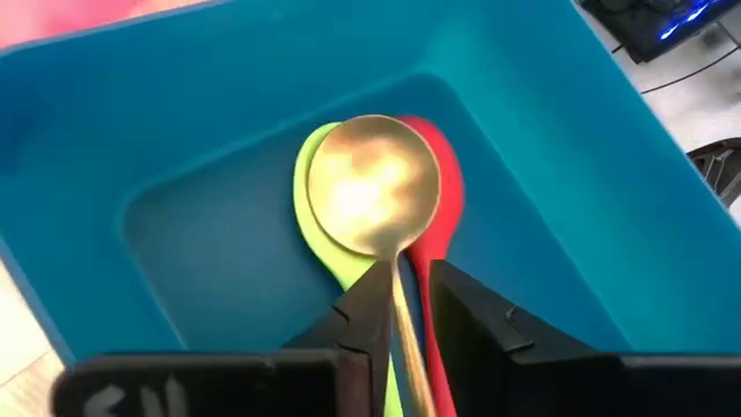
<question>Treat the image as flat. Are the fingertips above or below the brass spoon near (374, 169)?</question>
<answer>below</answer>
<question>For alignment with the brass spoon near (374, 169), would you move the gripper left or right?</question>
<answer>left</answer>
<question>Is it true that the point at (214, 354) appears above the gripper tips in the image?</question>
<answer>no</answer>
